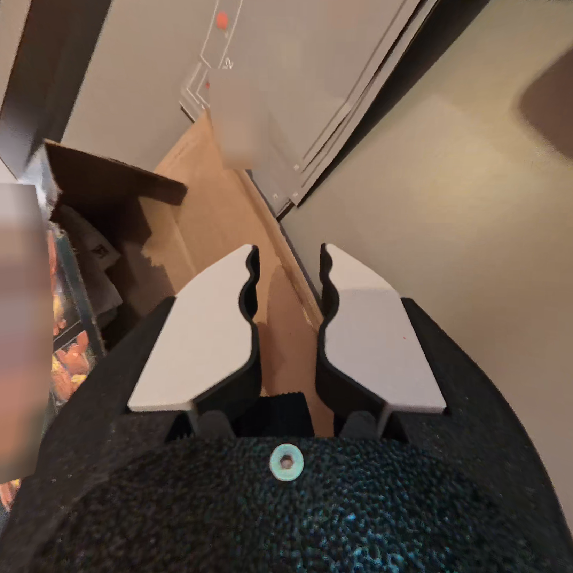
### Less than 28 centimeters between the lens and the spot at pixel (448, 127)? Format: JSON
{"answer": true}

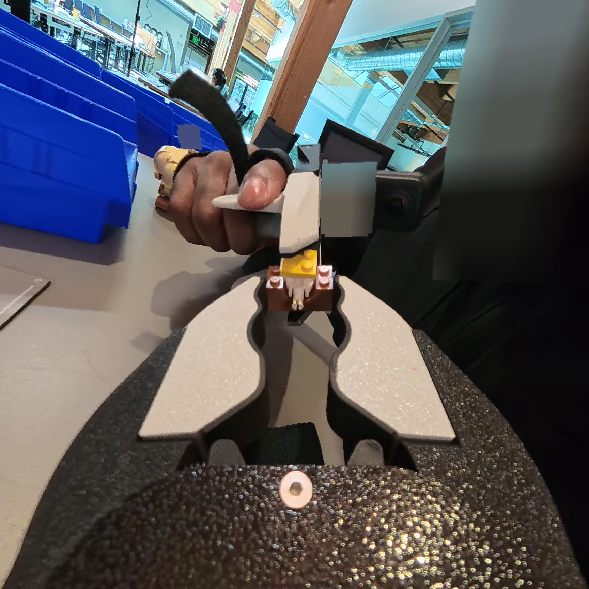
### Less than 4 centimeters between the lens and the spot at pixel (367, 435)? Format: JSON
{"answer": false}

